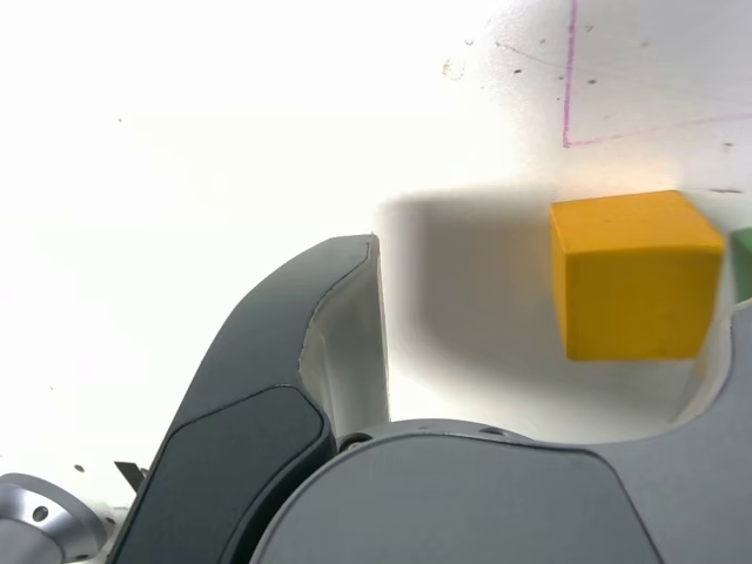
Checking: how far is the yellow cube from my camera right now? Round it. I'd say 0.12 meters.
